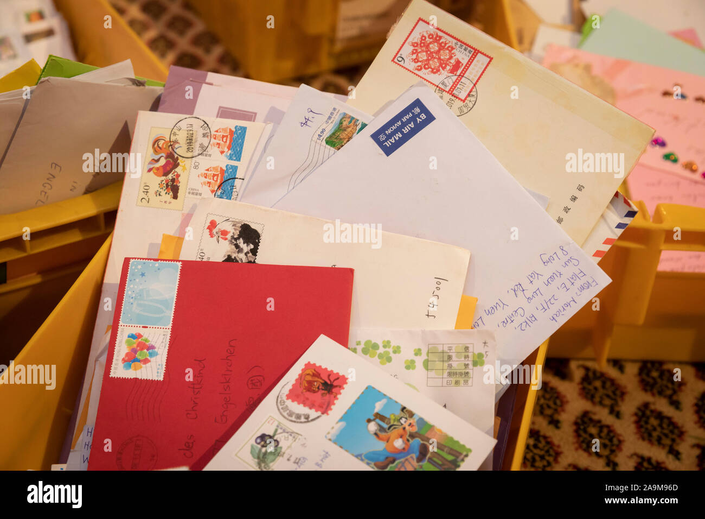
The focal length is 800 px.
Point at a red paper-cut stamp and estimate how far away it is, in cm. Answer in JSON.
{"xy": [442, 59], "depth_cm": 43.8}
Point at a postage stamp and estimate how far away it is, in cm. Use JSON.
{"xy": [395, 436], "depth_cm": 35.7}
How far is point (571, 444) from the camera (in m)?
0.524
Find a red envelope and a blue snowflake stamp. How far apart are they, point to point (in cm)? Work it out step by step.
Red envelope: pixel (204, 353), depth ≈ 38.0 cm
Blue snowflake stamp: pixel (150, 293), depth ≈ 38.5 cm
Difference in the image plane ≈ 3.9 cm
Depth difference = 38.5 − 38.0 = 0.5 cm
Distance = √(difference in the image plane² + depth difference²) = √(3.9² + 0.5²) = 3.9 cm
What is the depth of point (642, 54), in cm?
55.9
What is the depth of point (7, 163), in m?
0.402
